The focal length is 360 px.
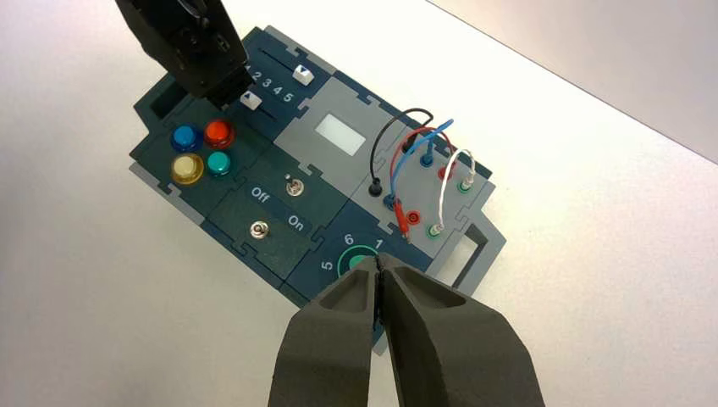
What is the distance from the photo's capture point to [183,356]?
0.394 metres

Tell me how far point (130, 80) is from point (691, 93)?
75.7 centimetres

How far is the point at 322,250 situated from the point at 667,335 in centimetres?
39.9

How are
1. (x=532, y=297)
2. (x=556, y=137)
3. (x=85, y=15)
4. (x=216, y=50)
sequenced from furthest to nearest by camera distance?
(x=85, y=15) > (x=556, y=137) > (x=532, y=297) > (x=216, y=50)

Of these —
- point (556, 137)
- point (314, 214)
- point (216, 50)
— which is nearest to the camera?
point (216, 50)

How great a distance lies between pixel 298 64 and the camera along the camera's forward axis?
0.390m

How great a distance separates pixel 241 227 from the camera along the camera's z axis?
344mm

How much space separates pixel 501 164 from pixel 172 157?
0.380m

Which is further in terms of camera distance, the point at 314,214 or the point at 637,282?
the point at 637,282

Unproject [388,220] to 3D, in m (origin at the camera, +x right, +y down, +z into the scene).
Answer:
(0.031, 0.015, 0.346)

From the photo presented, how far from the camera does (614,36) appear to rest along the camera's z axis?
0.506m

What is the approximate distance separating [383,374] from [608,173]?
37.0cm

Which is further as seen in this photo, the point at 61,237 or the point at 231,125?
the point at 61,237

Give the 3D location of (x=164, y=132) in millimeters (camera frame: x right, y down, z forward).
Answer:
(-197, -74, 368)

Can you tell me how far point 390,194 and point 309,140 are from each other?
0.342 feet

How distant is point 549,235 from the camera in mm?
430

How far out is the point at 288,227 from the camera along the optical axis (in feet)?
1.129

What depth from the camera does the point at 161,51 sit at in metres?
0.241

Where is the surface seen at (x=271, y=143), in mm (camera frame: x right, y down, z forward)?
(-86, -62, 366)

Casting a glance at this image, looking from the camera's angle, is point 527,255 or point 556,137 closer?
point 527,255

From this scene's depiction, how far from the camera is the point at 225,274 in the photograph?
1.369 ft

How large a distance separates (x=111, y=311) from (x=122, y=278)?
38 millimetres

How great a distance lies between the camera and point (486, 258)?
1.112ft
